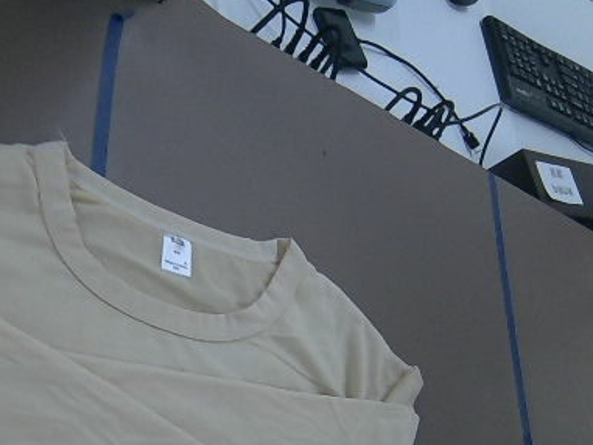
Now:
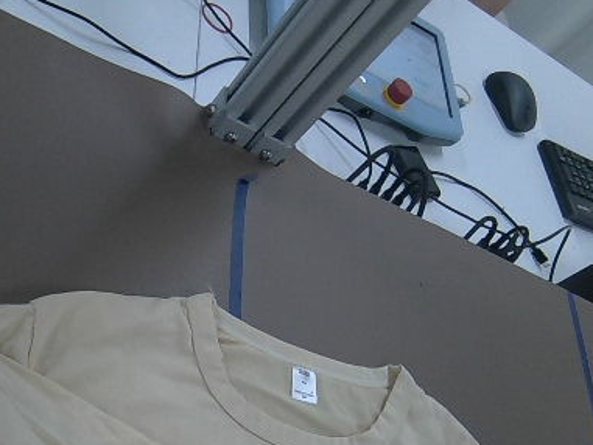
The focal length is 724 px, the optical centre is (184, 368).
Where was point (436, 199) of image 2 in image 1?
[362, 70]
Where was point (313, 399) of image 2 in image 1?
[187, 271]
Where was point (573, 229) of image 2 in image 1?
[507, 111]
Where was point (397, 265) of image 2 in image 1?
[300, 129]
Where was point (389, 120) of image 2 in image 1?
out of view
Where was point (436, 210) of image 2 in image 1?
[358, 80]
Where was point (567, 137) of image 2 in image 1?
[512, 17]
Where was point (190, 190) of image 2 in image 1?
[51, 23]
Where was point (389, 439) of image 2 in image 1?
[273, 318]
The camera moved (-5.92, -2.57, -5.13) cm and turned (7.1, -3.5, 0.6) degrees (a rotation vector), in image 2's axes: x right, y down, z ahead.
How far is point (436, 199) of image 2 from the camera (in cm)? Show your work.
Match in image 1: (362, 70)
Lens distortion: small
With the camera's turn undone = (362, 70) rotated by (-7.1, 3.5, -0.6) degrees = (399, 164)
Shift in x = 399 - 436 = -37 px
Pixels from centre = 399 - 184 = 215 px
Depth = (focal length * move right - pixels from centre * move ahead) / shift = (724 * (-5.92) - 215 * (-5.13)) / (-37) = (-4286.08 - (-1102.95)) / (-37) = -3183.13 / (-37) = 86.0 cm
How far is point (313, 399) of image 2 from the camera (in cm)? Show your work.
Match in image 1: (187, 271)
Lens distortion: small
With the camera's turn undone = (187, 271) rotated by (-7.1, 3.5, -0.6) degrees = (231, 361)
Shift in x = 231 - 313 = -82 px
Pixels from centre = 231 - 184 = 47 px
Depth = (focal length * move right - pixels from centre * move ahead) / shift = (724 * (-5.92) - 47 * (-5.13)) / (-82) = (-4286.08 - (-241.11)) / (-82) = -4044.97 / (-82) = 49.3 cm
